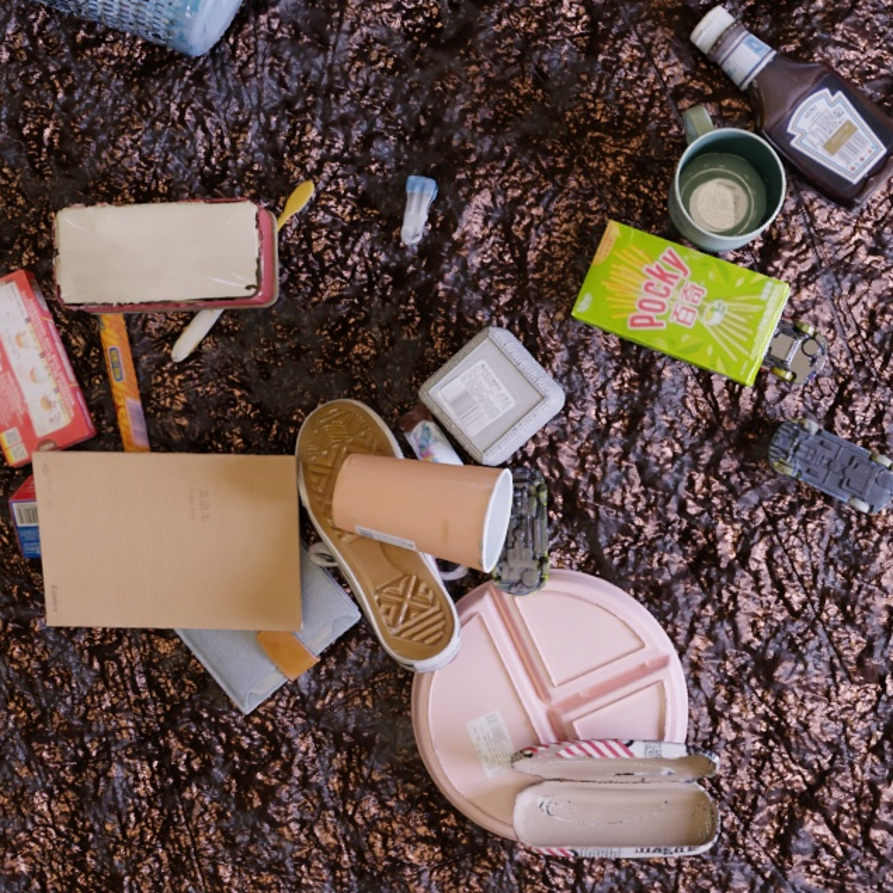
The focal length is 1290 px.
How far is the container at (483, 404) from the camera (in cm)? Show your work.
Endpoints: (450, 435), (533, 357)
True span: about 8.9 cm
Span in pixels = sqrt((533 - 450)^2 + (435 - 357)^2) = 114 px
Depth = focal length * true span / span in pixels = 1290 * 8.9 / 114 = 100.7 cm
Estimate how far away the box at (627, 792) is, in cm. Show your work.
Endpoints: (513, 812), (718, 812)
True span: about 15.9 cm
Span in pixels = 718 - 513 = 205 px
Depth = focal length * true span / span in pixels = 1290 * 15.9 / 205 = 100.1 cm
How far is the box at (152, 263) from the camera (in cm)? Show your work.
Endpoints: (54, 260), (277, 252)
True span: about 18.0 cm
Span in pixels = sqrt((277 - 54)^2 + (260 - 252)^2) = 223 px
Depth = focal length * true span / span in pixels = 1290 * 18.0 / 223 = 104.1 cm
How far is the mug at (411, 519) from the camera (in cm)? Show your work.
Endpoints: (333, 493), (509, 523)
True span: about 13.4 cm
Span in pixels = sqrt((509 - 333)^2 + (523 - 493)^2) = 179 px
Depth = focal length * true span / span in pixels = 1290 * 13.4 / 179 = 96.6 cm
